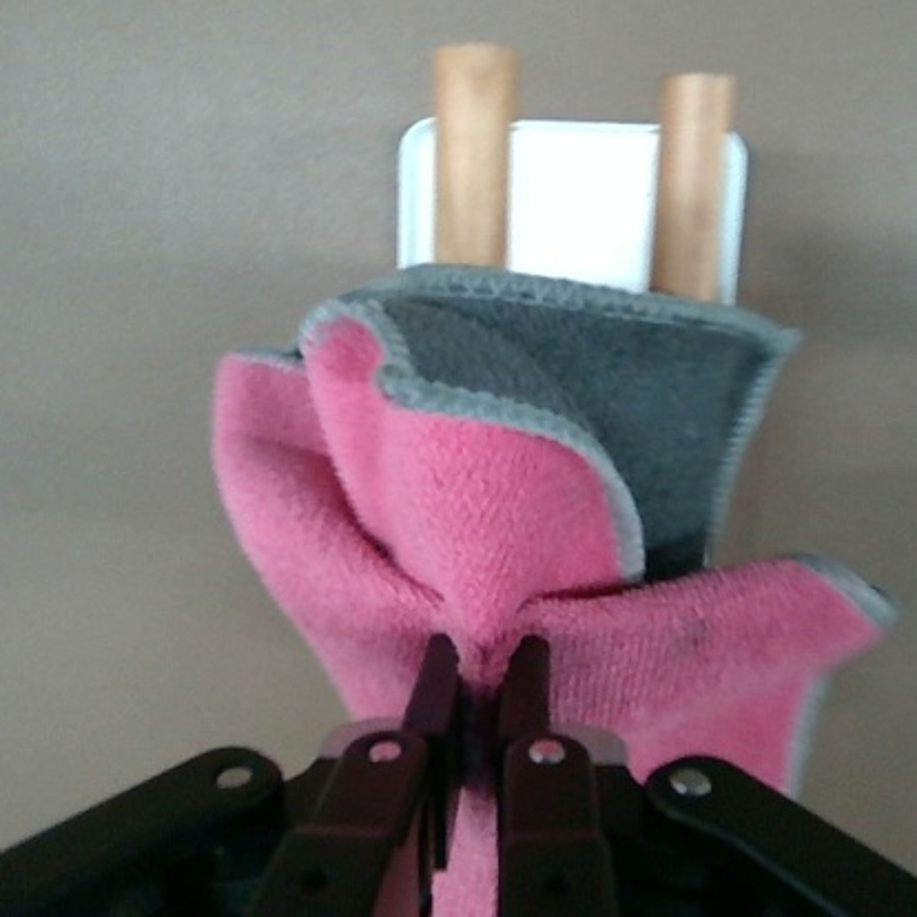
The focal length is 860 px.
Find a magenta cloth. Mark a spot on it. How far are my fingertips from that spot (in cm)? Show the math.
Where the fingertips would meet: at (486, 719), depth ≈ 16.4 cm
Magenta cloth: at (393, 519), depth ≈ 16.2 cm
Forward = object depth - fingertip depth = 16.2 - 16.4 = -0.2 cm
Right of the fingertips ≈ -1.8 cm
Down from the fingertips ≈ -3.9 cm
Total distance = √(forward² + right² + down²) = √((-0.2)² + (-1.8)² + (-3.9)²) = 4.3 cm
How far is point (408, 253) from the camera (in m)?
0.28
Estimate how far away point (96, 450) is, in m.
0.30
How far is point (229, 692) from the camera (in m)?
0.32
